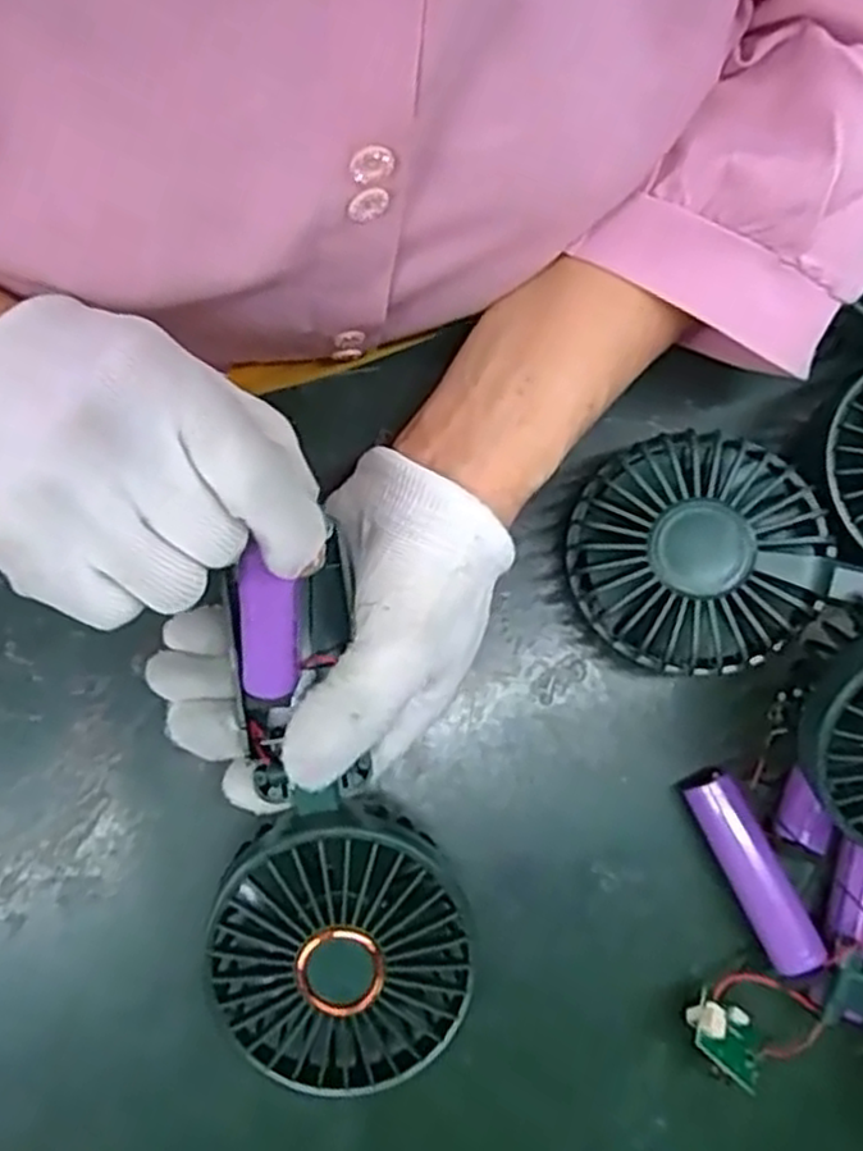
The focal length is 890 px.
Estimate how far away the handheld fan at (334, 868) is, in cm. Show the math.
Edges: (334, 534), (330, 1098)
Physical size ≈ 18.5 cm
Size in the image = √((334 - 330)² + (1098 - 534)²) = 564 px
Depth = focal length · physical size / size in the image = 890 · 18.5 / 564 = 29.2 cm
